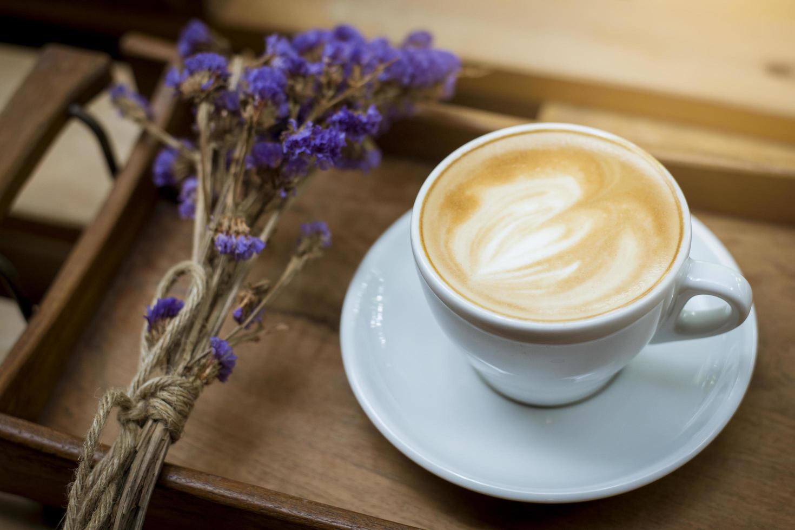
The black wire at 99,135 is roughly 5 mm across.
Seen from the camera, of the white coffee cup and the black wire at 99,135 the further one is the black wire.
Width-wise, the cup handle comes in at 26 mm.
